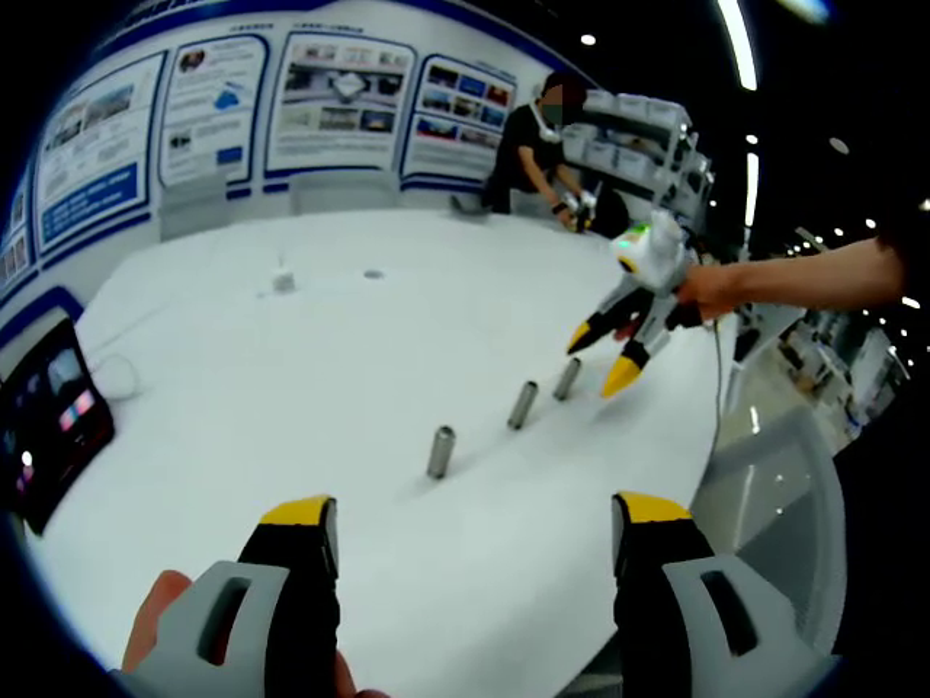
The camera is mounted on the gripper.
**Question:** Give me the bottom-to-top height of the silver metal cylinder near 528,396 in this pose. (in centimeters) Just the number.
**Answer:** 5.4

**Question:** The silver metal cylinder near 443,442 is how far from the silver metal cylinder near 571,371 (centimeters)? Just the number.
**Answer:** 18.5

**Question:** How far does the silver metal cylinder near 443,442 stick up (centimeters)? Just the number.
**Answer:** 5.6

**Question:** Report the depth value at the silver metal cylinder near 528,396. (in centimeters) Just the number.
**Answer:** 28.0

